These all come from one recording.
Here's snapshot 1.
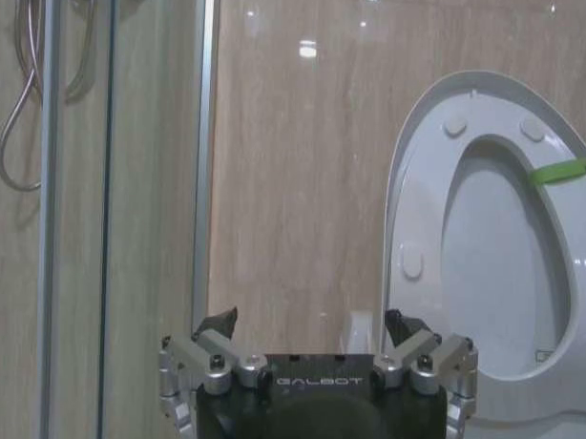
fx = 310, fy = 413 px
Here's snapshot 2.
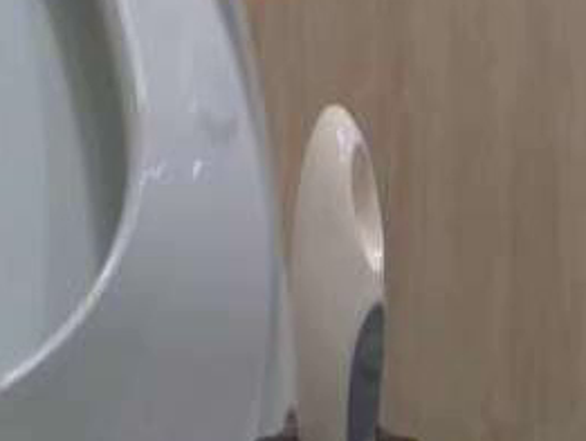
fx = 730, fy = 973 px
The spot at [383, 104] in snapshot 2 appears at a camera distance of 79.0 centimeters.
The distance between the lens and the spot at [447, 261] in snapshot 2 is 71.0 centimeters.
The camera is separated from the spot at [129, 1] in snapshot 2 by 39.3 centimeters.
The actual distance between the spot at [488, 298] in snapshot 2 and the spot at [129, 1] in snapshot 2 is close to 41.5 centimeters.
